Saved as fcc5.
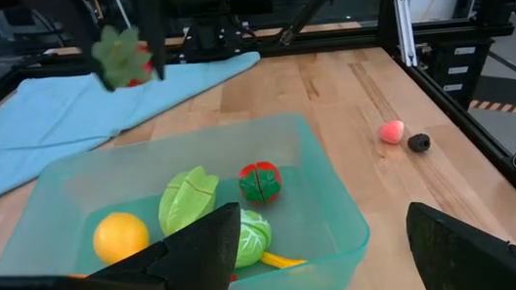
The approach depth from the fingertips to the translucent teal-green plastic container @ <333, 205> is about 15.3 centimetres.
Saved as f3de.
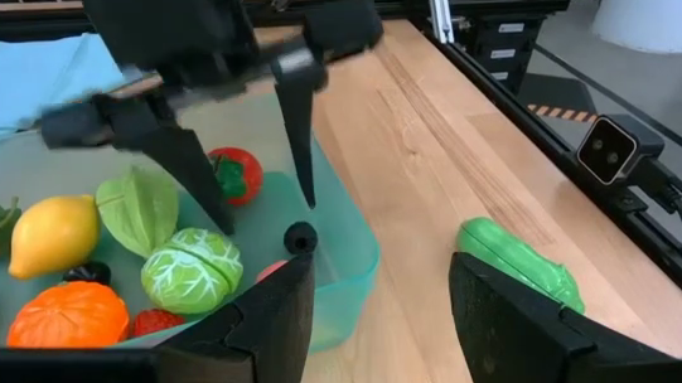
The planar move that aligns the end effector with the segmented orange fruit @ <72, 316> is 14.3 centimetres left and 6.2 centimetres down.
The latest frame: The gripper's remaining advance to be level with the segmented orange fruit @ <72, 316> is 6.7 centimetres.
